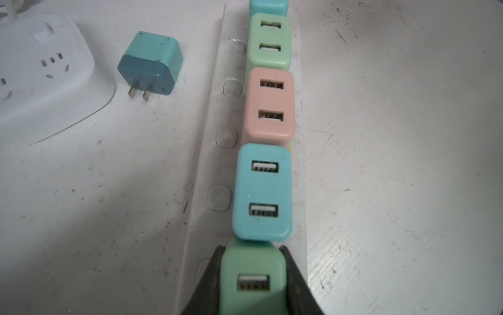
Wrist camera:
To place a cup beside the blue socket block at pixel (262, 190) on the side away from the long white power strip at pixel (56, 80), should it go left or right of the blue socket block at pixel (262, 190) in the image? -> Right
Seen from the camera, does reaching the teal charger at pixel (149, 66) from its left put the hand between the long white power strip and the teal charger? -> Yes
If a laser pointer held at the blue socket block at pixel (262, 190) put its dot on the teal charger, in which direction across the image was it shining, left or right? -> Left
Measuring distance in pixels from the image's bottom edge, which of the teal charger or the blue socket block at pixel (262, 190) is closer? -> The blue socket block
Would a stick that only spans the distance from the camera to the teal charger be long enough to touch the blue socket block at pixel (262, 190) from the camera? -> Yes
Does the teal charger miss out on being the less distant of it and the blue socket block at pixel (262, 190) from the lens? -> Yes
